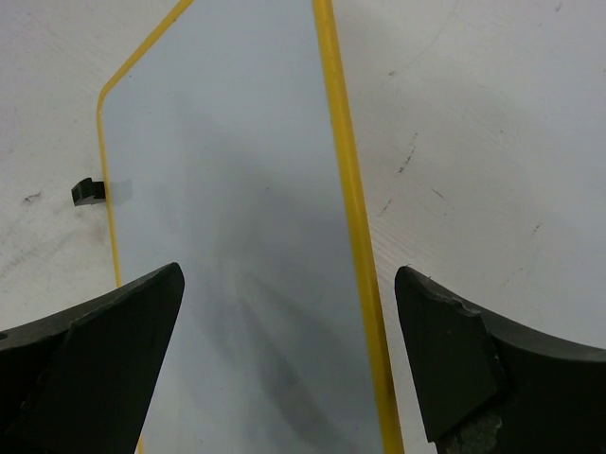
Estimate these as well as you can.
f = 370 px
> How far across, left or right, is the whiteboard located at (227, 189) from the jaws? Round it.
Left 3 cm
